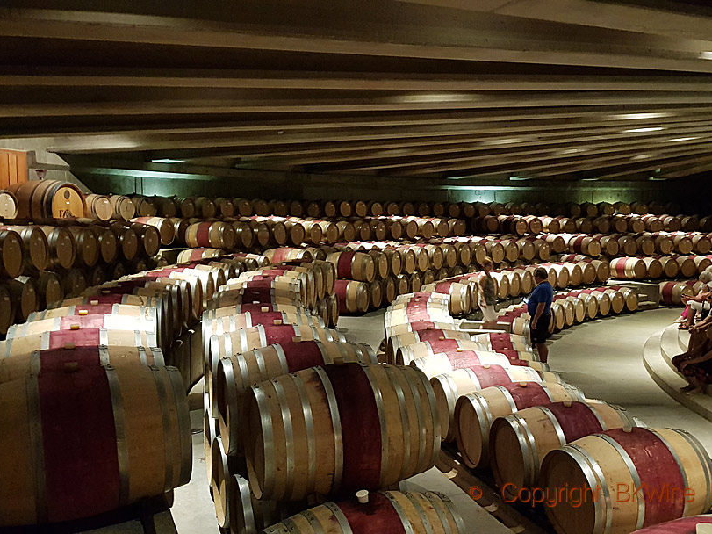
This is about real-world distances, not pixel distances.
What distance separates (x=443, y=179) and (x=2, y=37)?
14596mm

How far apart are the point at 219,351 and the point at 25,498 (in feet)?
7.12

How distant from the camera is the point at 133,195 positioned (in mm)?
12169

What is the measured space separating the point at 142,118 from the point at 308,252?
4.11 meters

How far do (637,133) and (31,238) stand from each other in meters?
9.99

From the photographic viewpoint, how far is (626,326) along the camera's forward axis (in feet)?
44.7

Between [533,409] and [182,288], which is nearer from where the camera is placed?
[533,409]

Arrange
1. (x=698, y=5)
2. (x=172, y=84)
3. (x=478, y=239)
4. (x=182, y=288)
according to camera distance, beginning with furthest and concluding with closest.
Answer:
(x=478, y=239)
(x=182, y=288)
(x=172, y=84)
(x=698, y=5)

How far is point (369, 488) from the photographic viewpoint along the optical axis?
3.42 metres

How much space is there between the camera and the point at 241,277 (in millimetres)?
8410

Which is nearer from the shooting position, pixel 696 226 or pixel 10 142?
pixel 10 142

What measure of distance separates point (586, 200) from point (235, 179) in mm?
12093

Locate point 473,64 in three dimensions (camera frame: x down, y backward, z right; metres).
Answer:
(-2.11, -6.40, 1.23)

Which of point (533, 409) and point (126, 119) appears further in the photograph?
point (126, 119)

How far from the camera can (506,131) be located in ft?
33.9

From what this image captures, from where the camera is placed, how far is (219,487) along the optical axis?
425 cm

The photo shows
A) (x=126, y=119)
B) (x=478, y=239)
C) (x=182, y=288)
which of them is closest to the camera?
(x=182, y=288)

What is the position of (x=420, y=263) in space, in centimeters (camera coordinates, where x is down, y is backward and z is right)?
(-7, -1439, 152)

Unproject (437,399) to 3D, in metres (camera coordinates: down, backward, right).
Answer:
(1.18, -5.53, 0.73)

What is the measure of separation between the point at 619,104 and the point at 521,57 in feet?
10.8

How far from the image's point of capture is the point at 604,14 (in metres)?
4.17

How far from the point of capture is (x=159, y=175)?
1354 cm

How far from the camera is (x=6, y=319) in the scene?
24.1 ft
